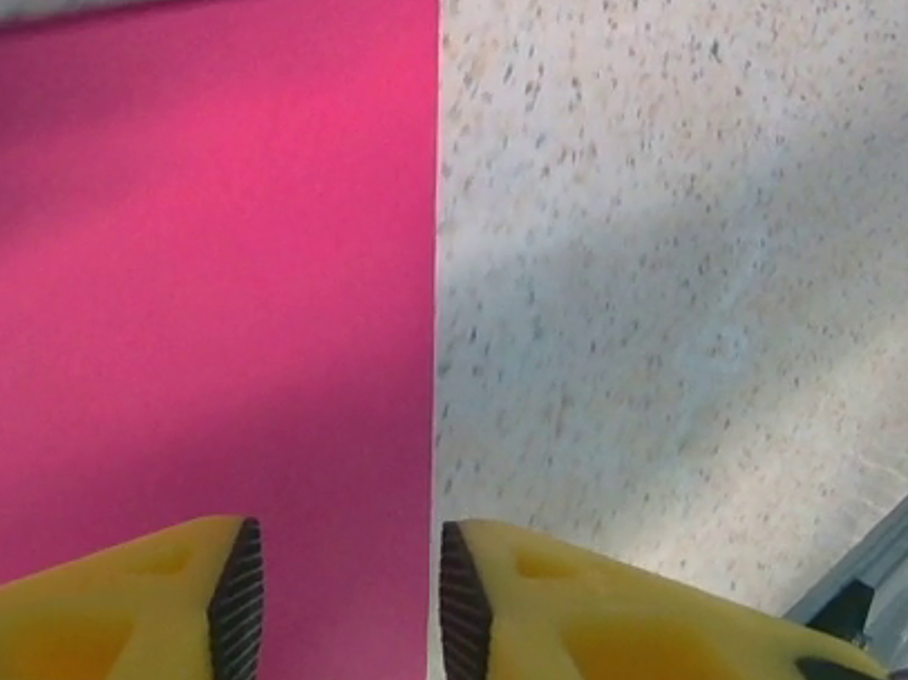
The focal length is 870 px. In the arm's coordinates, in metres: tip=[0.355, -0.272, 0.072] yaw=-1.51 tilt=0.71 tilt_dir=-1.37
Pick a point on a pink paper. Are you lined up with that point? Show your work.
Pink paper: at (144, 222)
Where the gripper would land if lowered vertically: (114, 355)
Offset right in the picture ≈ 0.006 m
Offset up in the picture ≈ 0.021 m
Picture right, in the arm's axes = (cos(yaw), sin(yaw)) = (cos(-1.51), sin(-1.51)) = (0.061, -0.998)
Picture up, in the arm's axes = (-sin(yaw), cos(yaw)) = (0.998, 0.061)
Move = offset right × picture right + offset up × picture up = 0.006 × (0.061, -0.998) + 0.021 × (0.998, 0.061) = (0.021, -0.005) m
Goal = tip + move = (0.355, -0.272) + (0.021, -0.005) = (0.376, -0.277) m
Length of the move = √(0.021² + (-0.005)²) = 0.022 m
Lined up (within 0.02 m)? 0.022 ≥ 0.02, so no
